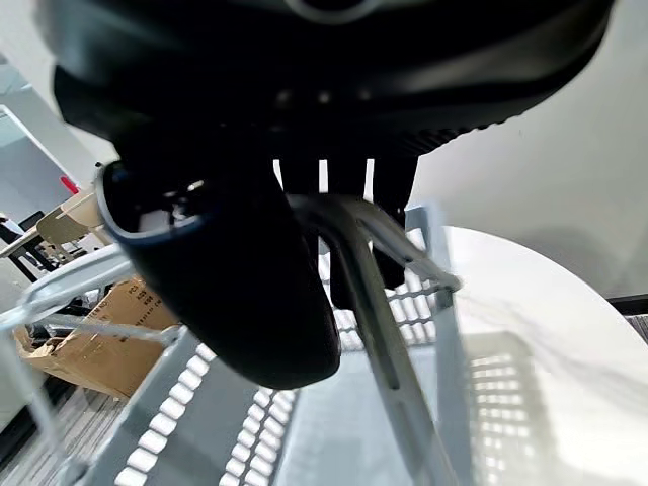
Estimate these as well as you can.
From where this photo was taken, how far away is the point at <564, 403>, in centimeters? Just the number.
28.3
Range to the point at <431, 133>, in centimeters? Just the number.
6.8
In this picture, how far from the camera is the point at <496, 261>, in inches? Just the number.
18.4
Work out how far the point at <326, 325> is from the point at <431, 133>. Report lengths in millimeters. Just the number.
49
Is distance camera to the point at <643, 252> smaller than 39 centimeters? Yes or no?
no
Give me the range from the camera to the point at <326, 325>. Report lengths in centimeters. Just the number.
6.9
